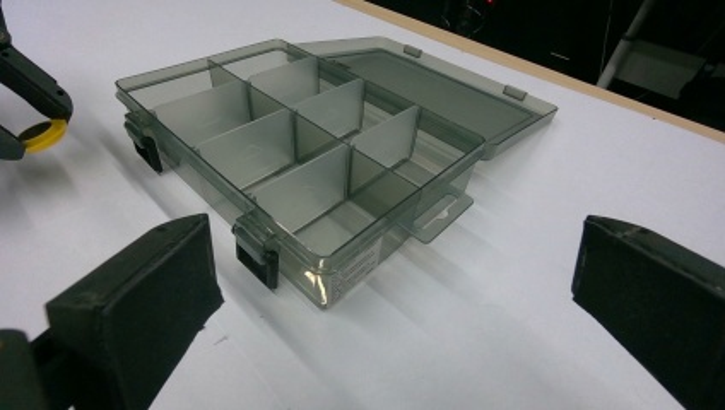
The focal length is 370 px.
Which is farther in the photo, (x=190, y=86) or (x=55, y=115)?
(x=190, y=86)

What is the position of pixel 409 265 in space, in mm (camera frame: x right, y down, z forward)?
(25, 32, 196)

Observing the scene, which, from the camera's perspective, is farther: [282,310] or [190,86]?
[190,86]

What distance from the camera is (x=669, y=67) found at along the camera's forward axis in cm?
130.6

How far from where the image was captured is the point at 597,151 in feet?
0.953

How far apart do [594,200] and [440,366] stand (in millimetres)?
166

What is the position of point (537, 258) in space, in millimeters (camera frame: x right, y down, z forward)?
(98, 30, 206)

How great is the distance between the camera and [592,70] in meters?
1.773

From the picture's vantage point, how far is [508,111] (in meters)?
0.321

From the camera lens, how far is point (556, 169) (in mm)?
268

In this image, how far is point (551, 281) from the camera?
0.196m

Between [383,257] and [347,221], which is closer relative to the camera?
[383,257]

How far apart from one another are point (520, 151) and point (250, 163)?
0.652ft

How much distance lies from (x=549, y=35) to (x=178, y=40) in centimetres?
194.7

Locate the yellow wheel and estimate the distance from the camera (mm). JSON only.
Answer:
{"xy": [41, 135], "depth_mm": 199}

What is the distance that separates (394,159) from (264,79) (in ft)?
0.347

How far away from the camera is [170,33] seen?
398 millimetres

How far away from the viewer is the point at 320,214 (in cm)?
21.5
